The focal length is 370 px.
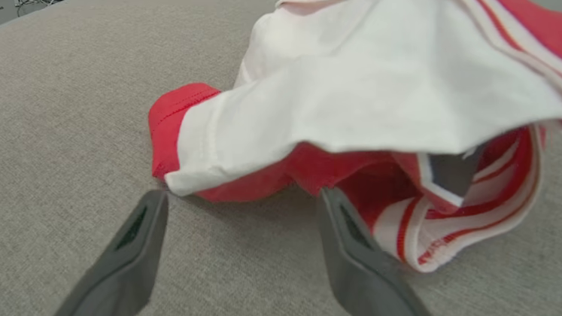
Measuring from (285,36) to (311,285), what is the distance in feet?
0.343

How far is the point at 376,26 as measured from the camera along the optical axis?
0.414ft

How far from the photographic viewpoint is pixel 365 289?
77 millimetres

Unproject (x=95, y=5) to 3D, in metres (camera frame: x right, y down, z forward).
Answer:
(-0.226, -0.187, 0.432)

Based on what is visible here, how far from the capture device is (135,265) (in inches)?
2.97

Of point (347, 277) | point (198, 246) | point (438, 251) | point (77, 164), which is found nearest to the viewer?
point (347, 277)

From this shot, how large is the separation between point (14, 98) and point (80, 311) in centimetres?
27.2

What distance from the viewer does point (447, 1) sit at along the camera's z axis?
12.1 cm

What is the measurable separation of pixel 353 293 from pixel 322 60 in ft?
0.233

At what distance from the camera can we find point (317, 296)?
0.449 feet

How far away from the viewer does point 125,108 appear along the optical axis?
0.778 ft

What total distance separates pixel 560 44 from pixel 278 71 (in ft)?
0.272

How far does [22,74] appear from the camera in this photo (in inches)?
11.50

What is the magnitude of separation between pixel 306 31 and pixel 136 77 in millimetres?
160

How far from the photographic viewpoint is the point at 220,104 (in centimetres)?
13.0

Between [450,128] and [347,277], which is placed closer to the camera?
[347,277]

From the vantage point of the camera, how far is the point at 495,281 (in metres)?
0.140

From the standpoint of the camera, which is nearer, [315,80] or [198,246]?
[315,80]

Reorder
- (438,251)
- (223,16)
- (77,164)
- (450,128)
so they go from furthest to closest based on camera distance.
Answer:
(223,16) → (77,164) → (438,251) → (450,128)

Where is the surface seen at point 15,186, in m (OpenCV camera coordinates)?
(-0.151, 0.016, 0.194)

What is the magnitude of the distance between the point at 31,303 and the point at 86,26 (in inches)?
12.44

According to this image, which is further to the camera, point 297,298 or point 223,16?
point 223,16

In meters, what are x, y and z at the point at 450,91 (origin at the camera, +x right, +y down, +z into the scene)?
(0.047, -0.019, 0.110)
